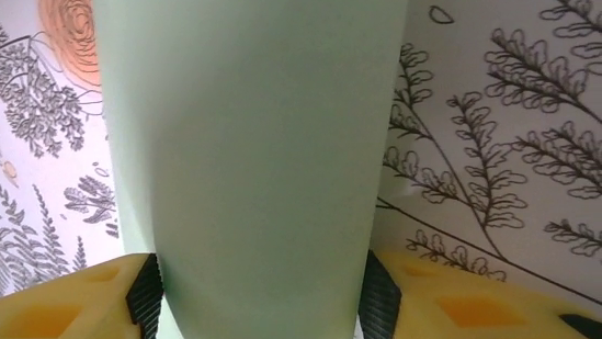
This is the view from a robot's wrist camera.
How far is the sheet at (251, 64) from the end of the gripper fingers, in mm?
49 mm.
